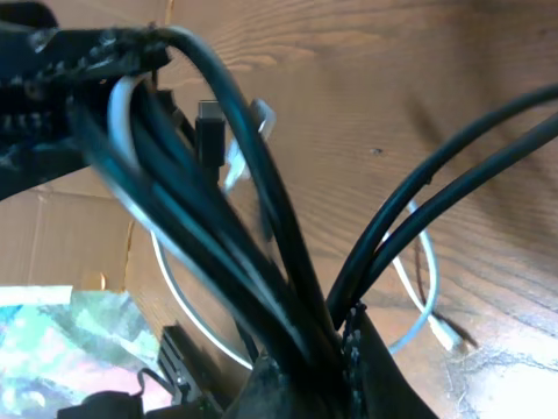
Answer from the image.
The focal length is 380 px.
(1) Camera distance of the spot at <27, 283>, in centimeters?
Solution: It's roughly 82.0 centimeters from the lens.
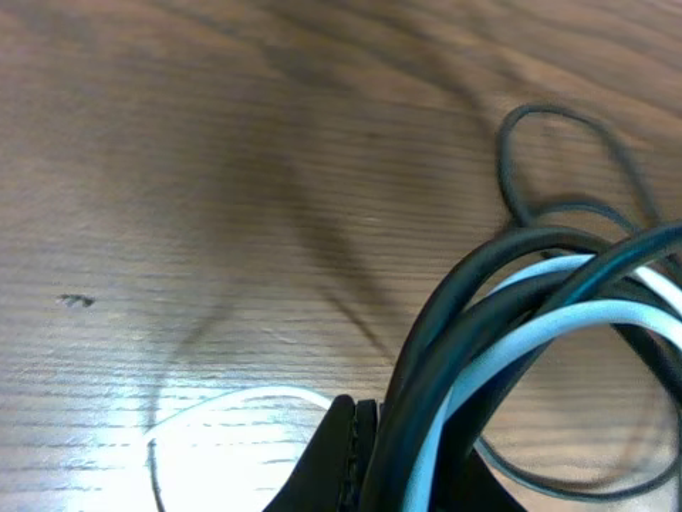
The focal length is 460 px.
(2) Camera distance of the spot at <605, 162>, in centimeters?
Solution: It's roughly 22.9 centimeters from the lens.
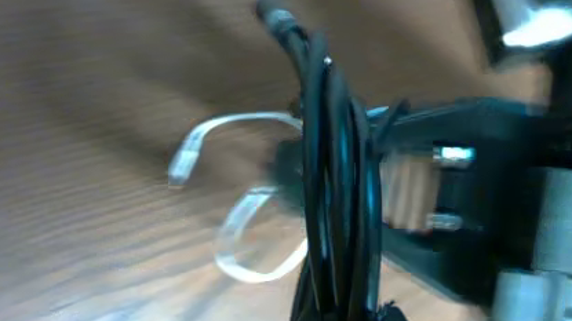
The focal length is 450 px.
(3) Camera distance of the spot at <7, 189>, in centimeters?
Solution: It's roughly 23.8 centimeters from the lens.
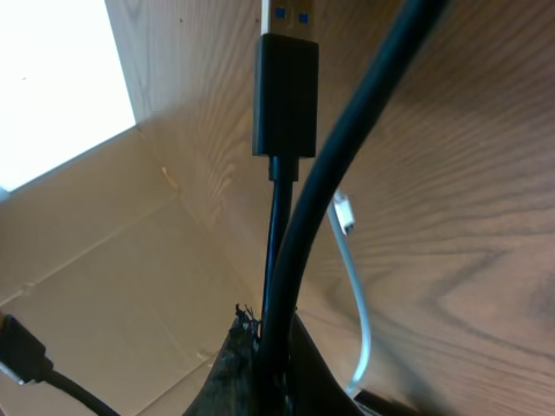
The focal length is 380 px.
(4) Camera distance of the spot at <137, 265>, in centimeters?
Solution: It's roughly 90.0 centimeters from the lens.
